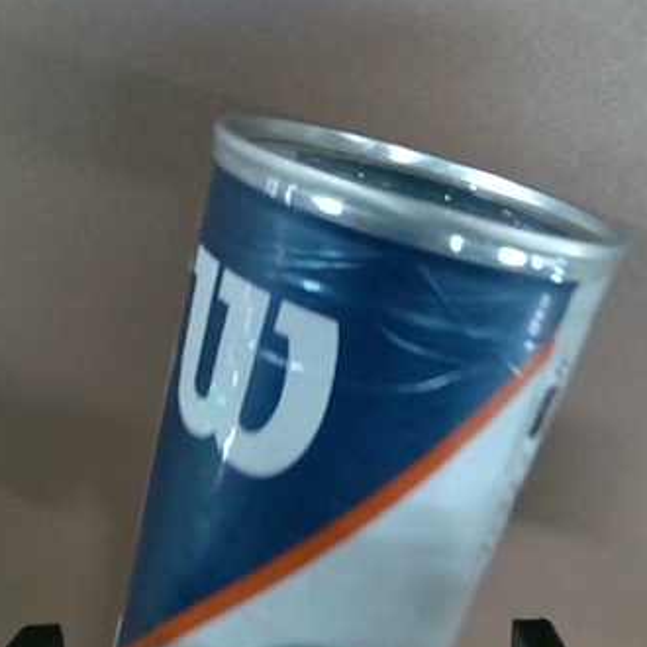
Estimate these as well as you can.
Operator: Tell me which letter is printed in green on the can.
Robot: The large letter on the can is a W, but it's white rather than green.
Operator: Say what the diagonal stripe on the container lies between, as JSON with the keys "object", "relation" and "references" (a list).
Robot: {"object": "orange stripe", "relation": "between", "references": ["dark blue area", "white area"]}
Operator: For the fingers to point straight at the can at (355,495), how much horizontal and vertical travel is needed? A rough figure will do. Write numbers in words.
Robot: right: one inch, up: two inches
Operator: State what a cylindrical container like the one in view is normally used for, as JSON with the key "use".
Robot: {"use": "holding and storing things"}
